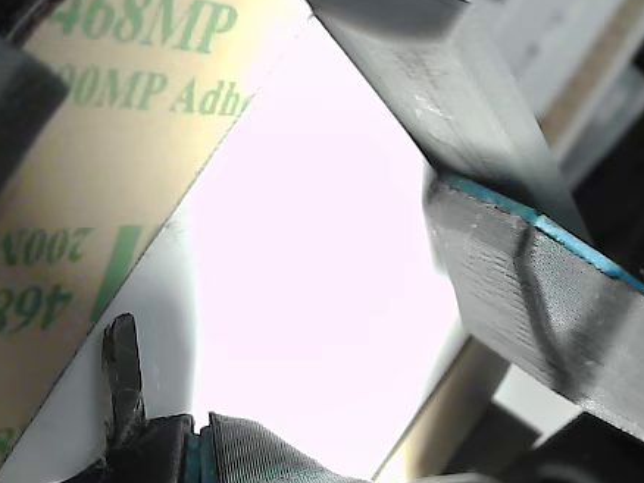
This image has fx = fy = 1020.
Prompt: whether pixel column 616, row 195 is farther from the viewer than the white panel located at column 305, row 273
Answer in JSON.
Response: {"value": true}

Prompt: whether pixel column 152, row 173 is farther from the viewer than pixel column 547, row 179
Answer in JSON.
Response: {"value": false}

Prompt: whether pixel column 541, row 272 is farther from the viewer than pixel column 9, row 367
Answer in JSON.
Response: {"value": true}

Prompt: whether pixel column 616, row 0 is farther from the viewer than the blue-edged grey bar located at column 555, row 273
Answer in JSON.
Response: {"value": true}

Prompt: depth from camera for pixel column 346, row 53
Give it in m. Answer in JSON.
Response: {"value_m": 0.123}

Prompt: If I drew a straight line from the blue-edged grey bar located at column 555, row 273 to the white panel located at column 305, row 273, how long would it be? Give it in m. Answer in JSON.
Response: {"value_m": 0.034}

